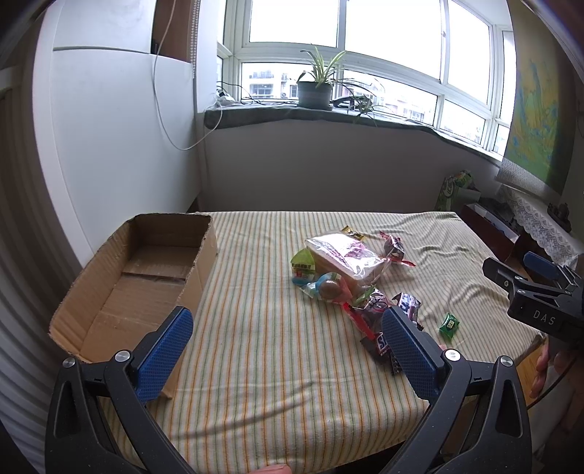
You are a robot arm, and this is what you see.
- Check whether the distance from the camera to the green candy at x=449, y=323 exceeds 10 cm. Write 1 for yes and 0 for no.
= 1
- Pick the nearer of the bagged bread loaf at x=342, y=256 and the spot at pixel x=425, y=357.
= spot at pixel x=425, y=357
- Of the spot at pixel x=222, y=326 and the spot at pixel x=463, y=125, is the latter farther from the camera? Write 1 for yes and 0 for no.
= 1
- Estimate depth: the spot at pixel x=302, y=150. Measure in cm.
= 77.8
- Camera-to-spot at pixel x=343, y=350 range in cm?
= 22.7
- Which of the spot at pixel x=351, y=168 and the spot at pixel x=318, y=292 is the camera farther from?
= spot at pixel x=351, y=168
